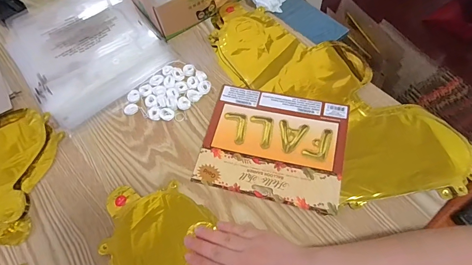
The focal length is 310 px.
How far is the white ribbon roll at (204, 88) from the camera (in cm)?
47.6
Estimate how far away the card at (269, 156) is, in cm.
42.4
